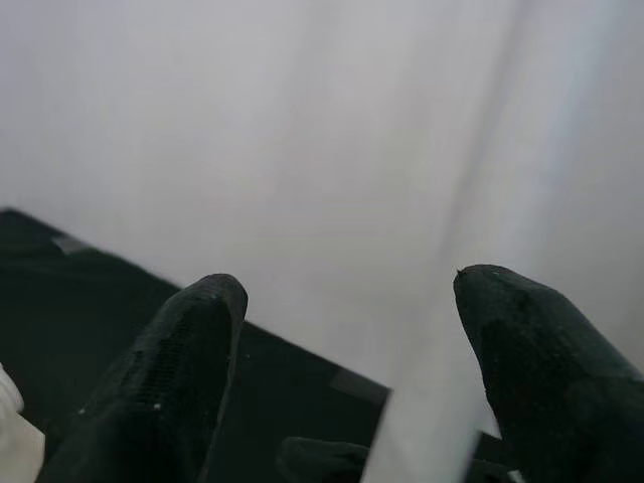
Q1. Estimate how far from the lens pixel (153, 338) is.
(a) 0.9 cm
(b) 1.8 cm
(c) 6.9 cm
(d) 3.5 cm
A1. c

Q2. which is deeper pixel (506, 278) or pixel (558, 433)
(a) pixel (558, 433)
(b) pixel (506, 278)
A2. b

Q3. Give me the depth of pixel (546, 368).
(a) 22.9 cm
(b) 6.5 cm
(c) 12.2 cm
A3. b

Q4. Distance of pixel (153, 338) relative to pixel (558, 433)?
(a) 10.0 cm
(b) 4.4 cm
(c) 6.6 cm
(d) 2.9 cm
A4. c

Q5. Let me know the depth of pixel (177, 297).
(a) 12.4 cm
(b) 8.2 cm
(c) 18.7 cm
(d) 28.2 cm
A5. b

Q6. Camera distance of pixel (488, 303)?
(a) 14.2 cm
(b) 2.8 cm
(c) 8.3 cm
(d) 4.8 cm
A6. c

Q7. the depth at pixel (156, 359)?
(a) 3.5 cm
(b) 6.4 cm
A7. b

